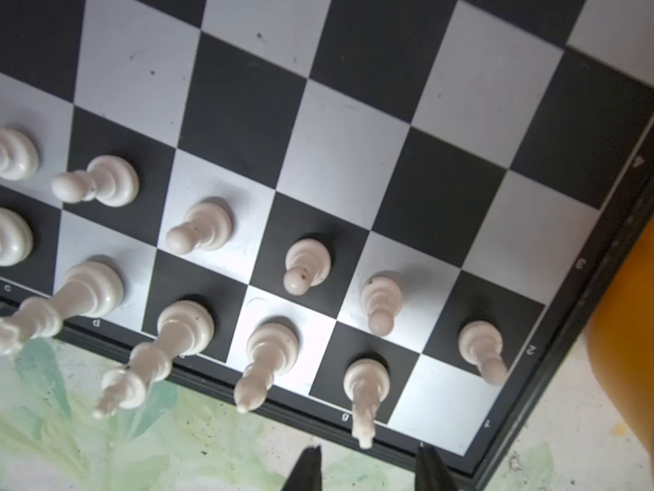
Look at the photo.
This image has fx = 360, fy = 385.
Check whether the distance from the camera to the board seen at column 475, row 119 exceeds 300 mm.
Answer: no
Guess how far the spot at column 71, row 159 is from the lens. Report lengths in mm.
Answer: 137 mm
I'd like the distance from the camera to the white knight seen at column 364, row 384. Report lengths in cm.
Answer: 12.6 cm
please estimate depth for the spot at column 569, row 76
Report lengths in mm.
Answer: 105 mm
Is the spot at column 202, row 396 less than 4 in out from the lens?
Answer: no
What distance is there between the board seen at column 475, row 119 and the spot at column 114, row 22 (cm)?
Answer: 11.7 cm
